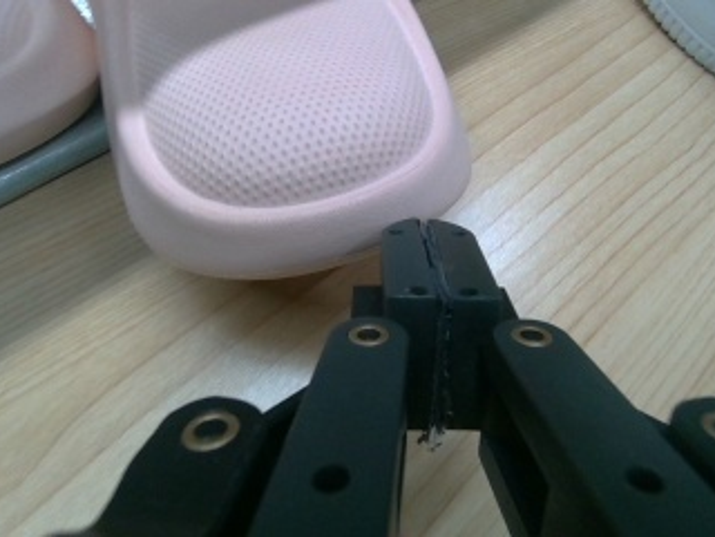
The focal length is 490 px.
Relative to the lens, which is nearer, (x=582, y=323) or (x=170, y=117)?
(x=170, y=117)

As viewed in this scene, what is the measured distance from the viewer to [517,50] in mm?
189

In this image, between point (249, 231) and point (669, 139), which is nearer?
point (249, 231)

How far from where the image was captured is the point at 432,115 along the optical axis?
0.108m

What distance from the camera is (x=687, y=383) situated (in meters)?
0.124

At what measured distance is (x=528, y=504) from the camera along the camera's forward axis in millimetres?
67

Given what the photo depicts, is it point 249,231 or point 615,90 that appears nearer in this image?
point 249,231

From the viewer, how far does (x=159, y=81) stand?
118 millimetres

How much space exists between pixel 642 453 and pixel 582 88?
16.8 cm

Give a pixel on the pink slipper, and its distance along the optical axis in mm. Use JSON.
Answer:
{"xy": [287, 135], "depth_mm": 103}

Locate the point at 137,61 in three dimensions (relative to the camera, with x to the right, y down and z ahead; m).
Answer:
(-0.054, -0.051, 0.123)

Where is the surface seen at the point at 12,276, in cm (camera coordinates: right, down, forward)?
(-9.5, 0.2, 13.9)

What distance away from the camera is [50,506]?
0.112 metres

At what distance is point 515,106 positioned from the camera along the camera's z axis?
6.84 inches

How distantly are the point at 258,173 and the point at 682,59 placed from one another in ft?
0.618

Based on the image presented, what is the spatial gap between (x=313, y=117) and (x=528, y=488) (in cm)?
8.1

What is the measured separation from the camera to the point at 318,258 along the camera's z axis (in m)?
0.103

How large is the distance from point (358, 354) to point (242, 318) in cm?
7.2
